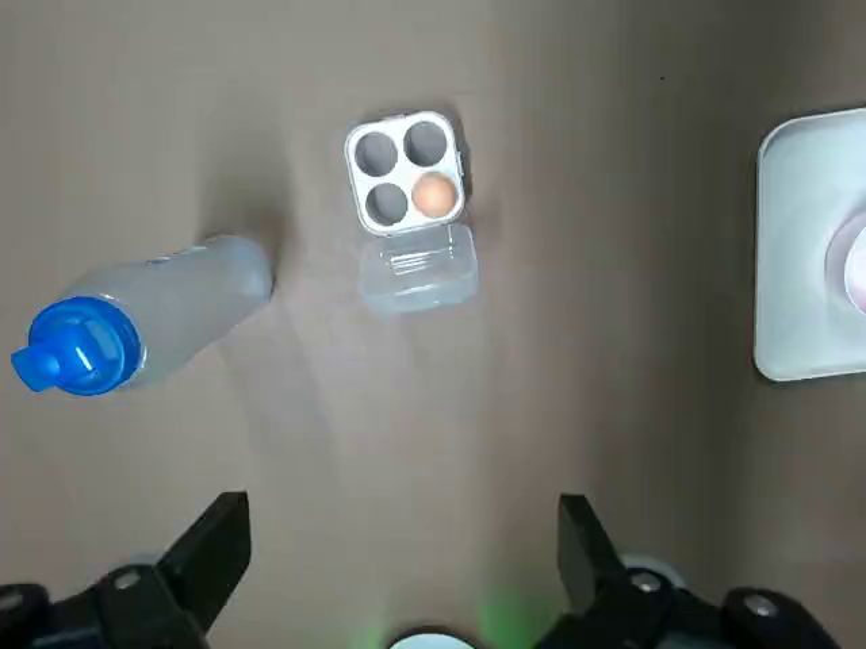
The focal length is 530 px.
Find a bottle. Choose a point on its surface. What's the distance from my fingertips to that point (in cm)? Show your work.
Where the fingertips would meet: at (407, 502), depth ≈ 15.6 cm
Bottle: at (130, 321), depth ≈ 33.4 cm
Ahead = object depth - fingertip depth = 33.4 - 15.6 = 17.8 cm
Right of the fingertips ≈ -18.7 cm
Down from the fingertips ≈ -5.8 cm
Straight-line distance = √(ahead² + right² + down²) = √(17.8² + (-18.7)² + (-5.8)²) = 26.5 cm
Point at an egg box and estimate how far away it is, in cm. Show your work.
Location: (393, 152)
Edges: (394, 117), (418, 228)
Span in pixels = √((418 - 394)² + (228 - 117)²) = 114 px
True span ≈ 10.3 cm
Distance from the camera = focal length · true span / span in pixels = 530 · 10.3 / 114 = 47.9 cm
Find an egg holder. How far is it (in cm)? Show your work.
Location: (420, 267)
Edges: (359, 220), (465, 204)
Span in pixels = √((465 - 359)² + (220 - 204)²) = 107 px
True span ≈ 10.3 cm
Distance from the camera = focal length · true span / span in pixels = 530 · 10.3 / 107 = 51.0 cm
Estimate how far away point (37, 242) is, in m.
0.55
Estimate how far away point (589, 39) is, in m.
0.48
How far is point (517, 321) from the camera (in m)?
0.56
